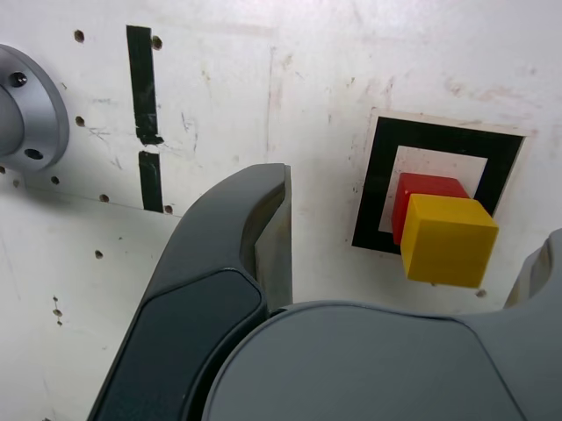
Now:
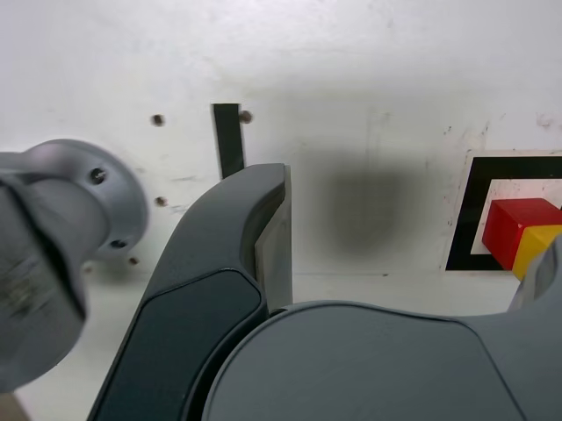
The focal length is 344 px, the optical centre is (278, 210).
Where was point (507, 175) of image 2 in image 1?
[415, 143]
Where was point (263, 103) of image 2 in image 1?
[172, 31]
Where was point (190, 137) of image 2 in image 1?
[107, 57]
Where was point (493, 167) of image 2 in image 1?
[399, 131]
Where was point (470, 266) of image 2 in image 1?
[377, 244]
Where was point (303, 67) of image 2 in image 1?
out of view
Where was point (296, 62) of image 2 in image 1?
out of view
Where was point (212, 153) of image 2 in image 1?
[126, 77]
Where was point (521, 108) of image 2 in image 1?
[427, 66]
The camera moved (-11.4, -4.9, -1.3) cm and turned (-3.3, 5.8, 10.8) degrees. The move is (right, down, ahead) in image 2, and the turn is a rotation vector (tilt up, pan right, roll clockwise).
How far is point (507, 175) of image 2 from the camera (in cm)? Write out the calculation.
In image 1: (415, 143)
Lens distortion: small
Without the rotation = (415, 143) rotated by (3.3, -5.8, -10.8) degrees = (362, 104)
Shift in x = 362 - 507 = -145 px
Pixels from centre = 362 - 278 = 84 px
Depth = (focal length * move right - pixels from centre * move ahead) / shift = (344 * (-11.4) - 84 * (-1.3)) / (-145) = (-3921.6 - (-109.2)) / (-145) = -3812.4 / (-145) = 26.3 cm
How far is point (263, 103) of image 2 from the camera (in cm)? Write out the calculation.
In image 1: (172, 31)
Lens distortion: small
Without the rotation = (172, 31) rotated by (3.3, -5.8, -10.8) degrees = (92, 25)
Shift in x = 92 - 263 = -171 px
Pixels from centre = 92 - 278 = -186 px
Depth = (focal length * move right - pixels from centre * move ahead) / shift = (344 * (-11.4) - (-186) * (-1.3)) / (-171) = (-3921.6 - 241.8) / (-171) = -4163.4 / (-171) = 24.3 cm
